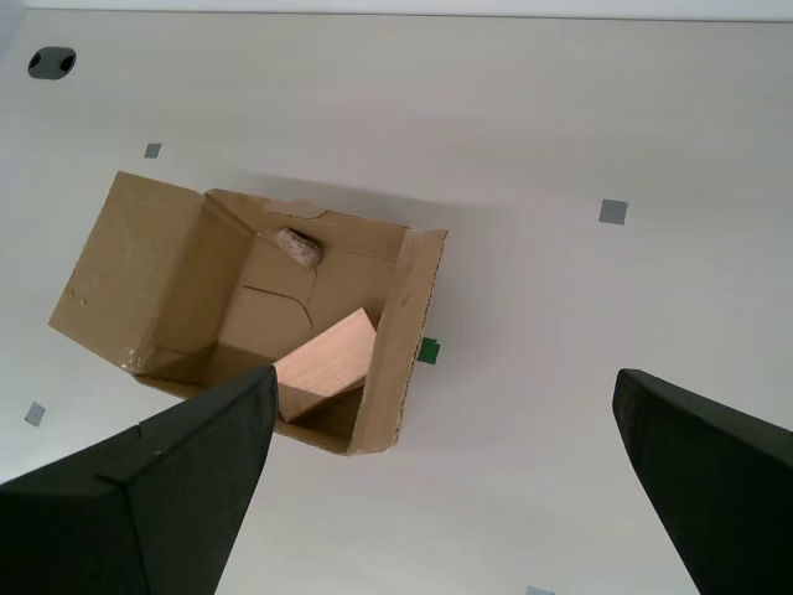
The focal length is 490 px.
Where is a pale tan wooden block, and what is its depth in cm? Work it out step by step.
Location: (335, 360)
Edge pixels: (309, 341), (341, 391)
Apparent size = √((341 − 309)² + (391 − 341)²) = 59 px
Real size ≈ 6.0 cm
Depth = focal length × real size ÷ apparent size = 490 × 6.0 ÷ 59 = 49.8 cm
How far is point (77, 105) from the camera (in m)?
0.74
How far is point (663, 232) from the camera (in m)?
0.48
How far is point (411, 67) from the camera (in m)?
0.61
